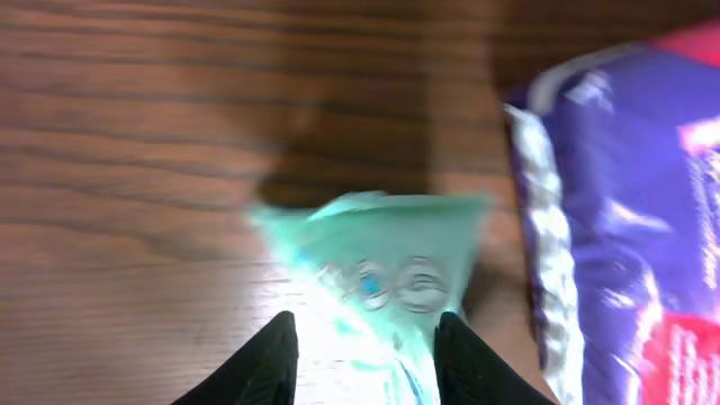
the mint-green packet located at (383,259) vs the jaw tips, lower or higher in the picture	higher
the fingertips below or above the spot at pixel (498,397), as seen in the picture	above
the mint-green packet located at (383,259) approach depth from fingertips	1.8 inches
